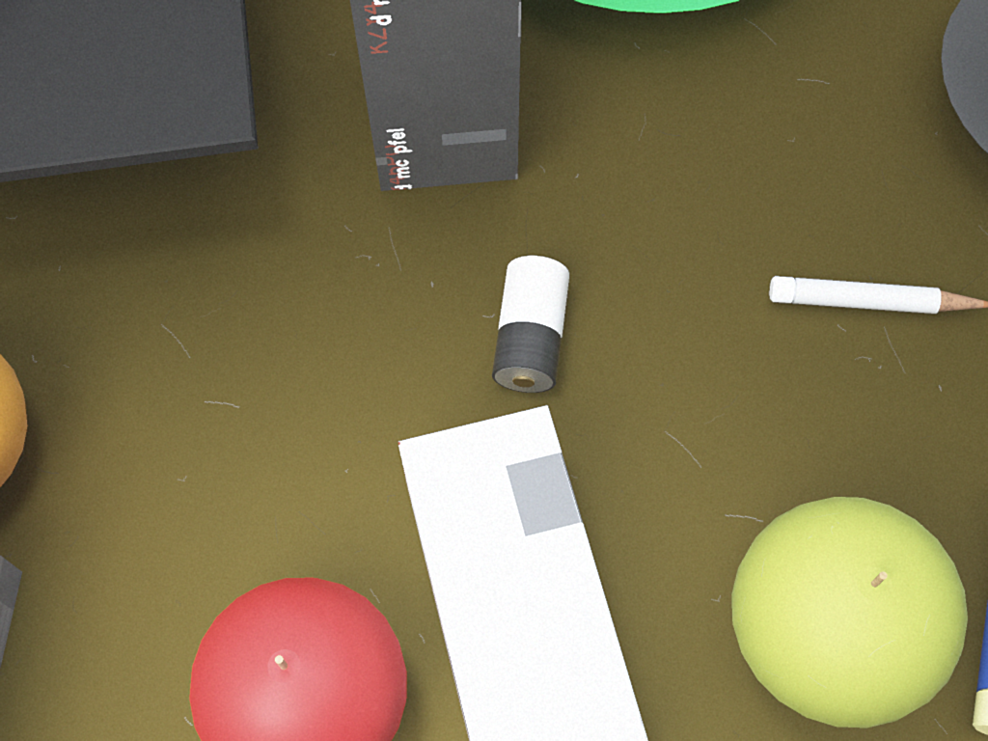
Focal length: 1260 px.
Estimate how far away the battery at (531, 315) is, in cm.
51.3
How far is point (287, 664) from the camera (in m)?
0.403
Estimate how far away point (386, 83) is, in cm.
48.8
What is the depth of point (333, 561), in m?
0.489
